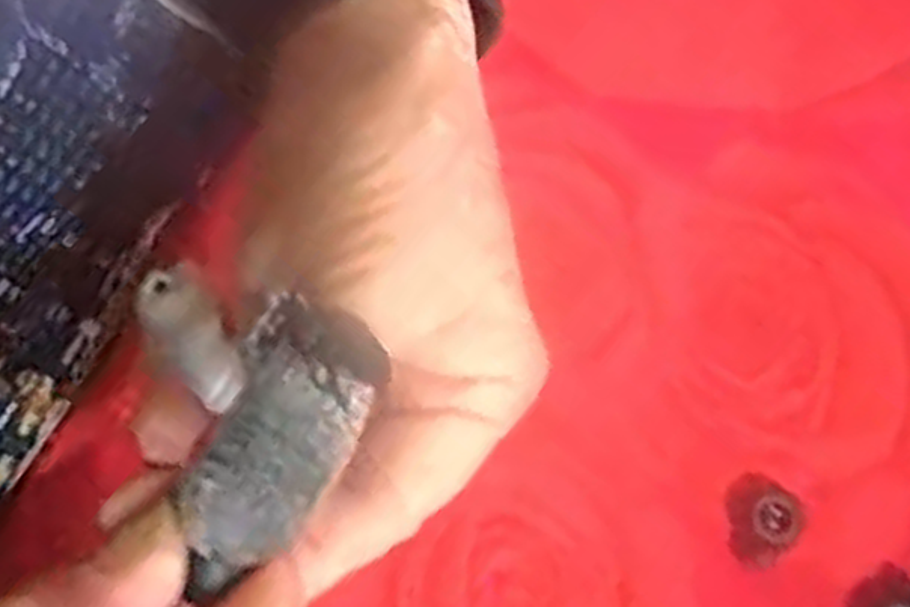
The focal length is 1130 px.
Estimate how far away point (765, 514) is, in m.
0.268
